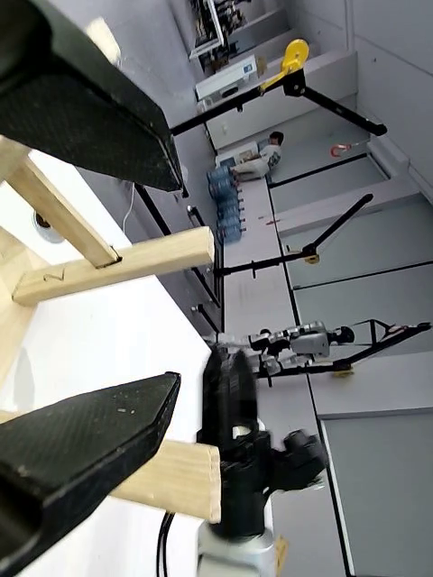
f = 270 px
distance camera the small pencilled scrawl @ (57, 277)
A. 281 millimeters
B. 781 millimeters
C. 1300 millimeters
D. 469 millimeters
A
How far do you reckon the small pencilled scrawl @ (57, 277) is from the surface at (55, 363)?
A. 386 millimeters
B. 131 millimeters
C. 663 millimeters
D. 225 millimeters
B
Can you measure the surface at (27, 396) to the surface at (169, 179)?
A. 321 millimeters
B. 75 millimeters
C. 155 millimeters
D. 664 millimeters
A
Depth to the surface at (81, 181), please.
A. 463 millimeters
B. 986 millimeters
A
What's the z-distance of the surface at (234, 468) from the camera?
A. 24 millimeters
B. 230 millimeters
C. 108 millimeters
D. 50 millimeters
B
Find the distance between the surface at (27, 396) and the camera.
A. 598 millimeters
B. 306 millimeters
B
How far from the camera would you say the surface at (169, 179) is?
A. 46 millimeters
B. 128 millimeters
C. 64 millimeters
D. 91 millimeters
D
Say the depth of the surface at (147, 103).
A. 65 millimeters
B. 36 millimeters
A
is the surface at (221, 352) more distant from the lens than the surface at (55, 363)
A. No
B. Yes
A
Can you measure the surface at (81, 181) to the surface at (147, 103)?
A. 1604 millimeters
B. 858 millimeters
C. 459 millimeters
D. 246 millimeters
C
